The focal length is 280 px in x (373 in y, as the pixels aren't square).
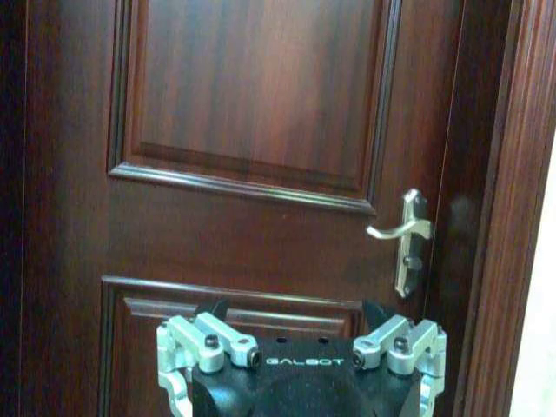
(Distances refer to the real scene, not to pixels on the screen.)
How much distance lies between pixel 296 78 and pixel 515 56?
32.1cm

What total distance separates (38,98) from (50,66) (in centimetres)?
4.2

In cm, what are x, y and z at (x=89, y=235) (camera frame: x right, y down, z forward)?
(-32.0, 3.0, 47.5)

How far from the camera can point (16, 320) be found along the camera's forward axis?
0.459 meters

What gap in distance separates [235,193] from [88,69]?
27.5 cm

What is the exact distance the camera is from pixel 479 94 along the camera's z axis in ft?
1.491

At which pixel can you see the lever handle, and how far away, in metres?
(405, 235), 0.515 metres

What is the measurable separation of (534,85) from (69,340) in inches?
30.98

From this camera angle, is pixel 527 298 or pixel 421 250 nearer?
pixel 527 298

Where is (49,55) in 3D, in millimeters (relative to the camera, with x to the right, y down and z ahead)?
(-361, -183, 443)

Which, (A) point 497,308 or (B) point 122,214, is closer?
(A) point 497,308

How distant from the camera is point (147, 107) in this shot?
1.534 feet

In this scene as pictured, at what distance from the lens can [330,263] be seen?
0.519 m

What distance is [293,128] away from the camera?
49.1 cm

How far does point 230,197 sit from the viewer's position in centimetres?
49.1

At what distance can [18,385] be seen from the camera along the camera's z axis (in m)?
0.477

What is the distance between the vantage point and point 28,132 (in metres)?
0.444

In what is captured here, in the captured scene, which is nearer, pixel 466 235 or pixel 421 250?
pixel 466 235
